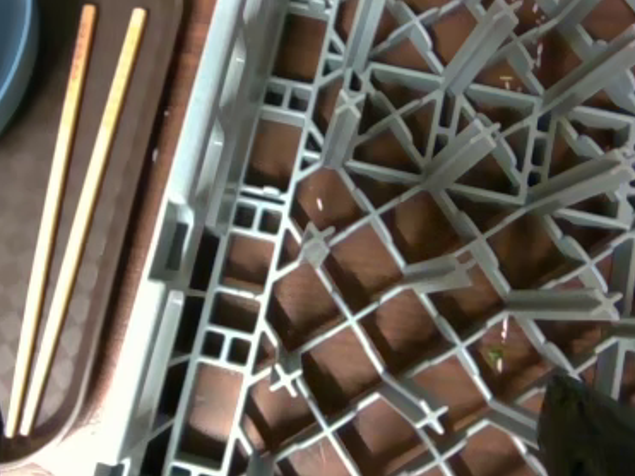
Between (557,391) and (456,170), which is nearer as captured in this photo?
(557,391)

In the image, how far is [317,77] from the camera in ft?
0.965

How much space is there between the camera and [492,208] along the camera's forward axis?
29.8 centimetres

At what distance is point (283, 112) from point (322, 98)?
0.025 meters

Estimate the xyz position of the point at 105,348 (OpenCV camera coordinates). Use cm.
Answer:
(-11.2, 5.8, 28.4)

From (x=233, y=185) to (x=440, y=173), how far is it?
0.100 m

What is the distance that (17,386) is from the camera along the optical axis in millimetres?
274

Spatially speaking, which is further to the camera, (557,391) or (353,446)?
(353,446)

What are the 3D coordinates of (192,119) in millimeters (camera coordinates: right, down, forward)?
(-46, -44, 201)

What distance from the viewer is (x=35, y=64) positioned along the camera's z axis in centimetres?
30.1

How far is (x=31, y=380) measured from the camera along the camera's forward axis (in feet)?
0.903

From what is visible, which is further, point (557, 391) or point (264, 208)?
point (264, 208)

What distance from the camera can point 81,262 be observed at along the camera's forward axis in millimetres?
285

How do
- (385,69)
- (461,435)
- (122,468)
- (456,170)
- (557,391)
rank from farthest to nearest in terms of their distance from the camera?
1. (385,69)
2. (461,435)
3. (456,170)
4. (122,468)
5. (557,391)

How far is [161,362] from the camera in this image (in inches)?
8.36

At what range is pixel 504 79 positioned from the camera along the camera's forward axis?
308mm

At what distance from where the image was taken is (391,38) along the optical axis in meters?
0.297

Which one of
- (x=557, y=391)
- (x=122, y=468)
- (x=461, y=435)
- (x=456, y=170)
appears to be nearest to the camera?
(x=557, y=391)

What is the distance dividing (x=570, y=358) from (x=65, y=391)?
0.257 m

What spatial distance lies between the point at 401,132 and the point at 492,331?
4.39 inches

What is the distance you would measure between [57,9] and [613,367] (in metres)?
0.353

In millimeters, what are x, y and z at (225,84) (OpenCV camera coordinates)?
(-39, -64, 226)

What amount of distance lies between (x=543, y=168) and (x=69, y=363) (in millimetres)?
264
